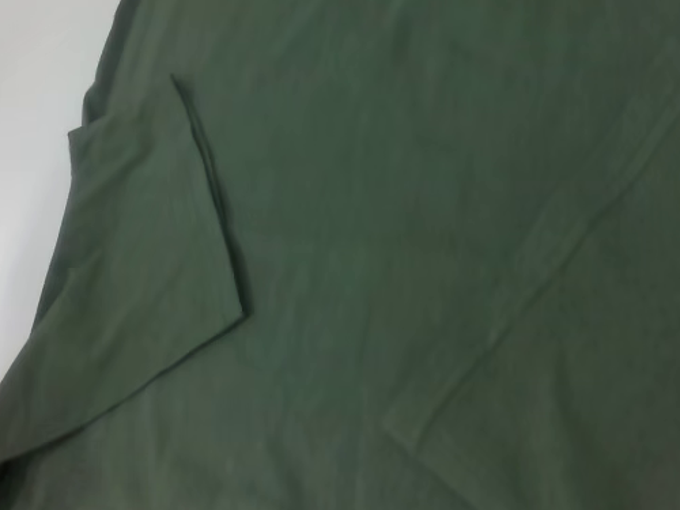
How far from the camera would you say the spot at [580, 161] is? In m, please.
0.309 m.
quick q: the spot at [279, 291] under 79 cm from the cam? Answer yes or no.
Yes.
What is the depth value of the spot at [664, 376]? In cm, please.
26.5 cm.
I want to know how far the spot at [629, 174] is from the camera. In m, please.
0.295 m.
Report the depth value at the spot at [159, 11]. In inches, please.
21.6 in.
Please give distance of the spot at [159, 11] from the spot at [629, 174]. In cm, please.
36.2 cm.
